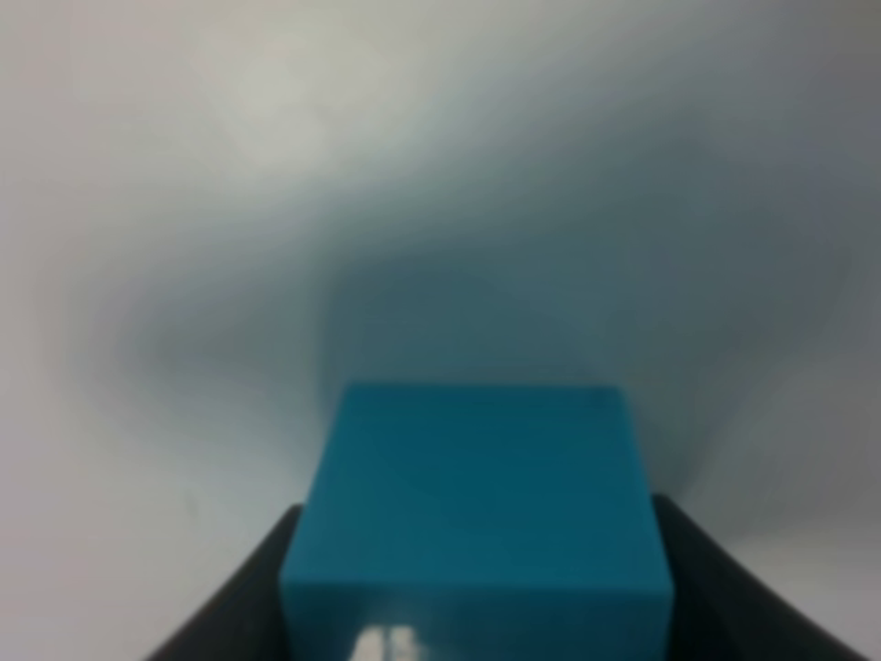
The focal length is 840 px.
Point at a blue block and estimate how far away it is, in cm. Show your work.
Position in the image: (478, 526)
Edges: (299, 523), (655, 523)
Apparent size = 655 - 299 = 356 px
Physical size ≈ 4.2 cm
Depth = focal length × physical size / apparent size = 840 × 4.2 / 356 = 9.9 cm
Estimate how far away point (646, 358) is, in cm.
11.9
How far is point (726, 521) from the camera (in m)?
0.111
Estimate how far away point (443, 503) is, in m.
0.102
